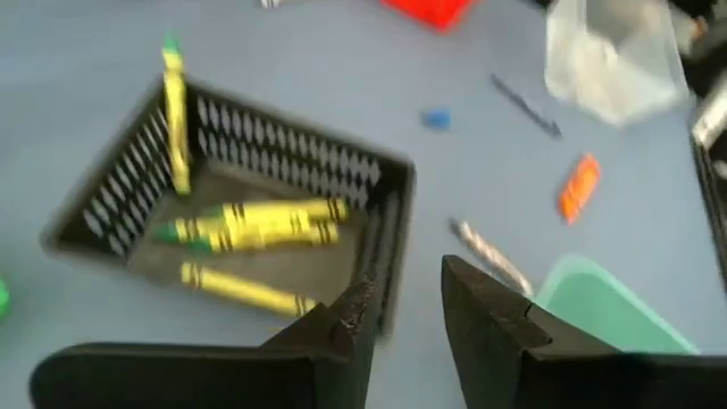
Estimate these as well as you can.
The range from the camera to the point at [243, 66] is 29 cm.
Along the camera's viewing axis, the point at [339, 101] is 31 cm out.
The point at [414, 236] has a depth from the camera of 27 cm.
